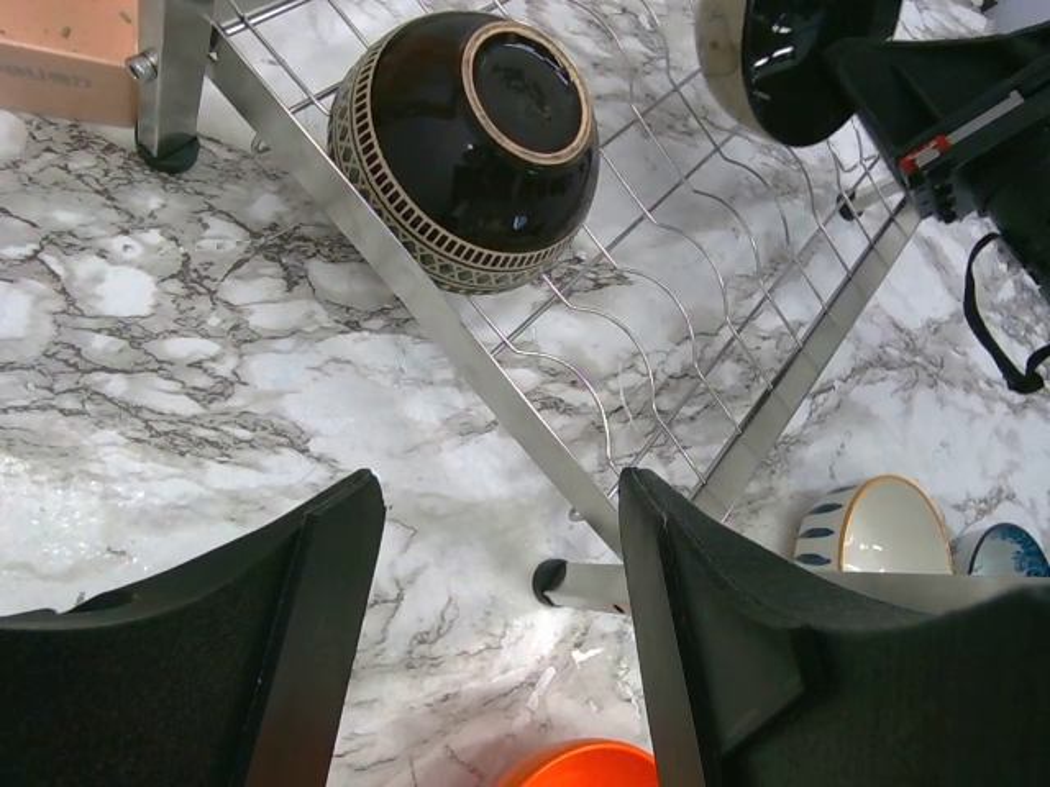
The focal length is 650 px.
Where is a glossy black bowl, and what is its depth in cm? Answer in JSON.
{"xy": [465, 130], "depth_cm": 21.4}
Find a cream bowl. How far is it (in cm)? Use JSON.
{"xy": [880, 523], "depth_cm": 41.1}
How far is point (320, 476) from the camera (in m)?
0.28
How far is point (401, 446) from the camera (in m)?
0.30
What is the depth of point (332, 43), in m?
0.31
